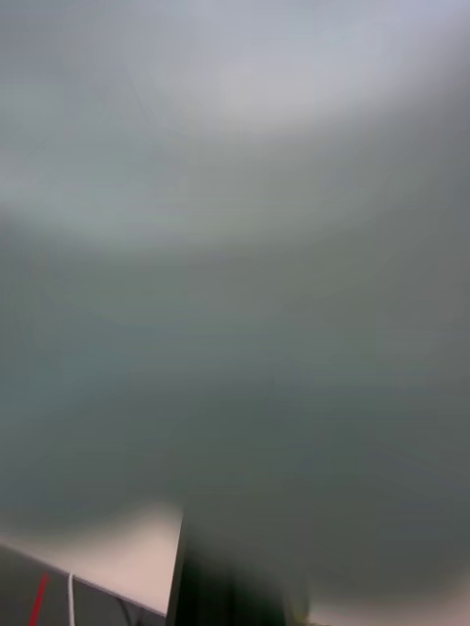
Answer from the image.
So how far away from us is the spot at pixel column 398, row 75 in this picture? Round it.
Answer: 15 inches.
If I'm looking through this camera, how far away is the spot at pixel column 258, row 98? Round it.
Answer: 15 inches.
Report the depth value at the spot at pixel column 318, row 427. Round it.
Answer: 14 inches.
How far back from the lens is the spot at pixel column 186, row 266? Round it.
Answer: 15 inches.
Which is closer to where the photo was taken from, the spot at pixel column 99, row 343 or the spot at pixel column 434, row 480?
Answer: The spot at pixel column 434, row 480.
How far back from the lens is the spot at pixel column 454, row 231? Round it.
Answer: 14 inches.
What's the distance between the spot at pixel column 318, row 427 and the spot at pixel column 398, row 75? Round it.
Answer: 14 inches.
